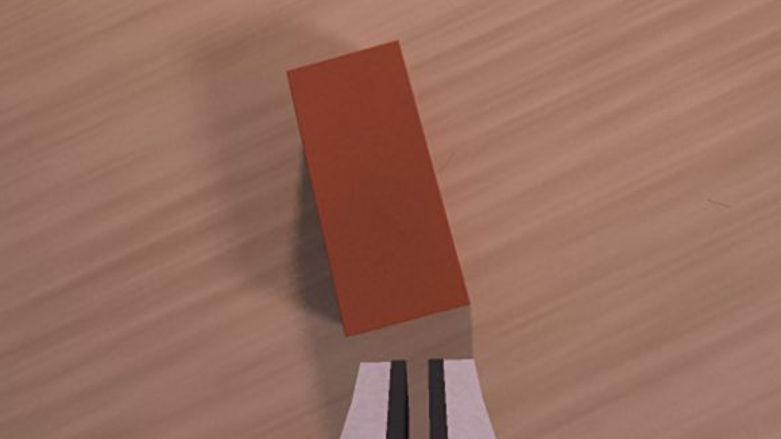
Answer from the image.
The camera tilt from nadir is 11 deg.
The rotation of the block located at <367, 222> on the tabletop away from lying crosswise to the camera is 76 deg.
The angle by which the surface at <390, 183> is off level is 0 deg.
